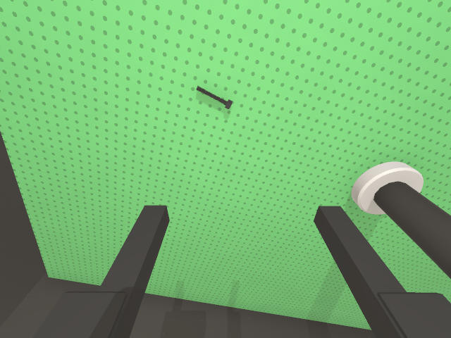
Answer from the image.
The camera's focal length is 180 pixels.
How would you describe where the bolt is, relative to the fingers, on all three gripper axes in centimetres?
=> 1.6 cm left, 3.6 cm up, 15.1 cm forward
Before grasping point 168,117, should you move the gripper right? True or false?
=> false
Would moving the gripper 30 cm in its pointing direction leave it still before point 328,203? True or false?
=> false
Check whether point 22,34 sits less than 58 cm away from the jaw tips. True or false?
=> true
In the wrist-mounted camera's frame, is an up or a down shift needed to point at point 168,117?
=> up
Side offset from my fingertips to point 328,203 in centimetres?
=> 16.6 cm right
